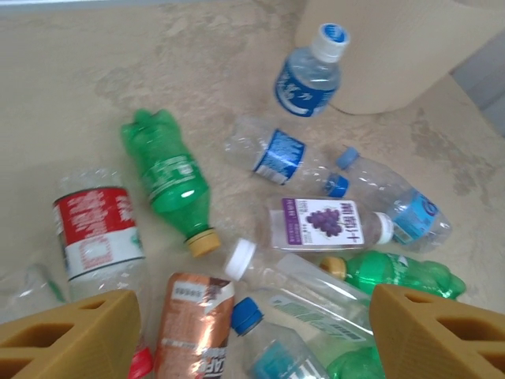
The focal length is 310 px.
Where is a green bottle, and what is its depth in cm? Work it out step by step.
Position in the image: (170, 178)
Endpoints: (147, 192), (200, 169)
Apparent size = √((200 - 147)² + (192 - 169)²) = 58 px
Real size ≈ 5.5 cm
Distance = focal length · real size / apparent size = 310 · 5.5 / 58 = 29.4 cm
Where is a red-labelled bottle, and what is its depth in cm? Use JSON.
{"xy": [95, 233], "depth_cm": 24.4}
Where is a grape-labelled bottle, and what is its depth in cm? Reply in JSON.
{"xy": [327, 223], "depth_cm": 33.9}
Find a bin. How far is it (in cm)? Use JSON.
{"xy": [394, 47], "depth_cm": 35.7}
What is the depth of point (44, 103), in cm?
34.7
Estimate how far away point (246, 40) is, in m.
0.495
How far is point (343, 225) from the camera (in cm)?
34.3
